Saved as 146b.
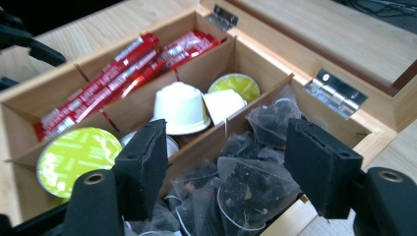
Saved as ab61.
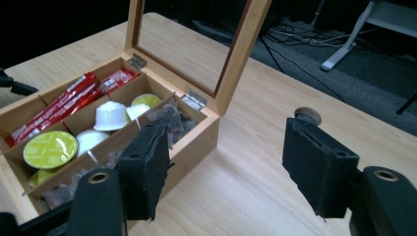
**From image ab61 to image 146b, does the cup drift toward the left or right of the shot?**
right

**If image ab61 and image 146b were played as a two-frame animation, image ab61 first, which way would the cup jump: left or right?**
right

